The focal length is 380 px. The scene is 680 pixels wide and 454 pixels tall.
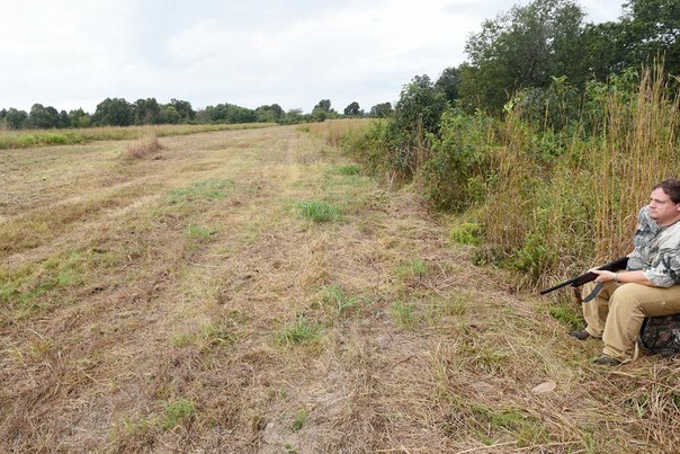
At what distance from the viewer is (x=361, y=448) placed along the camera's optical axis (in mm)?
1932

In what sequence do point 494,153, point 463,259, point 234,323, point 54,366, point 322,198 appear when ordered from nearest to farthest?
point 54,366 → point 234,323 → point 463,259 → point 494,153 → point 322,198

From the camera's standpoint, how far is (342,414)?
2.15 metres

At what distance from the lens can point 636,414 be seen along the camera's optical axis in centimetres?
222

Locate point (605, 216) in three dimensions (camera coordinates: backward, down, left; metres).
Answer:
(-3.37, -0.08, -2.15)

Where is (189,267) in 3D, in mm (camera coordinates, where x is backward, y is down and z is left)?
(-4079, 453, 1701)

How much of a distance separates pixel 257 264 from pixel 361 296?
53.0 inches

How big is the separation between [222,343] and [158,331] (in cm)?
57

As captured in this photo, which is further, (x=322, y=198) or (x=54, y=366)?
(x=322, y=198)

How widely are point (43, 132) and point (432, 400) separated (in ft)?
73.3

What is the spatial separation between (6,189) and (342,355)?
8.02 m

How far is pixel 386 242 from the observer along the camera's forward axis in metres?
4.71

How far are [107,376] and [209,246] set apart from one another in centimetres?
249

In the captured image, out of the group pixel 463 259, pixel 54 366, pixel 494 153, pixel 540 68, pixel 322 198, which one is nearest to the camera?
pixel 54 366

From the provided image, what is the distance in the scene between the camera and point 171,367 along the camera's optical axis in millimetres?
2481

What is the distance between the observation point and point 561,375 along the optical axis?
2538mm

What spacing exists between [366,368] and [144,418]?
139 cm

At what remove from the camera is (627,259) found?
3.02 m

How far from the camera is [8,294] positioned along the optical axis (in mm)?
3163

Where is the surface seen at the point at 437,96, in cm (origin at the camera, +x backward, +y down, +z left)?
(-841, -281, -203)

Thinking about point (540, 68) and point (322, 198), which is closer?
point (322, 198)

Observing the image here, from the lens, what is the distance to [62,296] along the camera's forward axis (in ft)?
10.7
